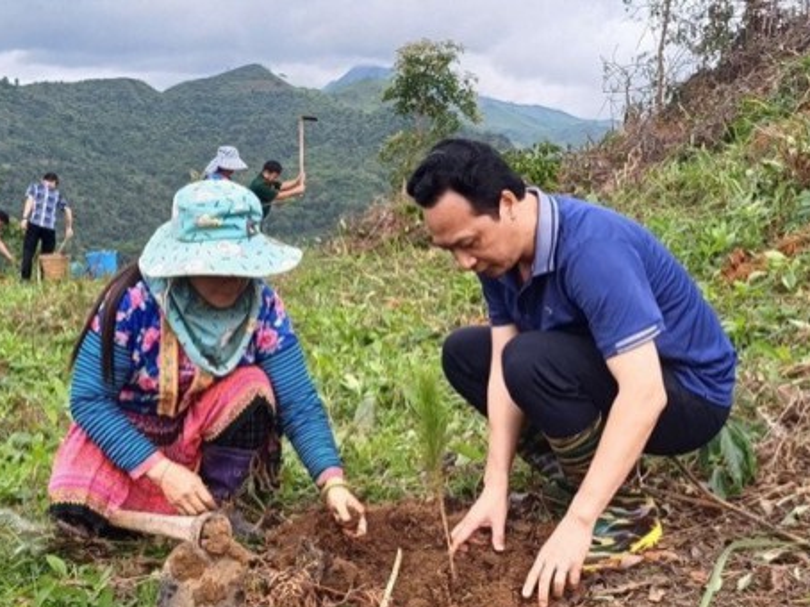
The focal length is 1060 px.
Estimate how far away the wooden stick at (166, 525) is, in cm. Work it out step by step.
Edge pixels: (107, 516), (209, 520)
Actual size ≈ 22.8 cm
Size in pixels = sqrt((209 - 107)^2 + (520 - 516)^2) = 102 px
Depth = focal length * actual size / size in pixels = 1060 * 22.8 / 102 = 236.9 cm
